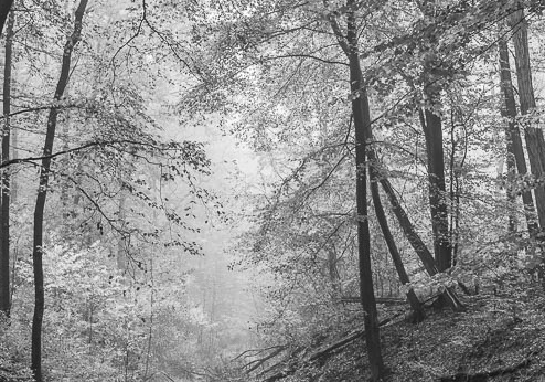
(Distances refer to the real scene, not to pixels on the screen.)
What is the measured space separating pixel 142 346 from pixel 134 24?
809 inches

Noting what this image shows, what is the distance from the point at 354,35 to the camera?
1747 centimetres

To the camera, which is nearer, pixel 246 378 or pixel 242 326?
pixel 246 378

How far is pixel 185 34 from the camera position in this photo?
23966mm

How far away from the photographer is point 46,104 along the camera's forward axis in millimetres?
13033

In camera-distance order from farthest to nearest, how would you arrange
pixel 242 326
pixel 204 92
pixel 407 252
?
pixel 242 326
pixel 407 252
pixel 204 92

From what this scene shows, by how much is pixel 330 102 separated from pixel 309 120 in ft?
7.60

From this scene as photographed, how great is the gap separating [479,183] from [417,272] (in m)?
3.52

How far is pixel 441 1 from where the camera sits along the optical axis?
10.3 meters

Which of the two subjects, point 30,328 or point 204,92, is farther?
point 30,328

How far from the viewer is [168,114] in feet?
63.2

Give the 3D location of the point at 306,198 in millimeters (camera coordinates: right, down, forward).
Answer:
(846, 225, 19938)

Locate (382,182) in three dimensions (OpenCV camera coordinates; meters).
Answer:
(2.67, -0.16, 19.04)

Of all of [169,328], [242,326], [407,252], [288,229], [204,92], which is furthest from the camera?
[242,326]

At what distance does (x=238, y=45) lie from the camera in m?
17.9

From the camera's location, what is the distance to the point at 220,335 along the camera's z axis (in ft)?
157

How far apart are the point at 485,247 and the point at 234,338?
37.0 meters

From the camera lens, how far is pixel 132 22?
1484cm

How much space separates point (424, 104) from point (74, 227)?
6177mm

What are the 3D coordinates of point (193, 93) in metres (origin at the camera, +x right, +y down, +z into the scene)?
(-1.85, -2.22, 17.93)

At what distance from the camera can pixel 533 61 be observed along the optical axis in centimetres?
2093

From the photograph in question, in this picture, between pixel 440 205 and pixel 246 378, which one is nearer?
pixel 440 205

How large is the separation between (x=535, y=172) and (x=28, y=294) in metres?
18.5
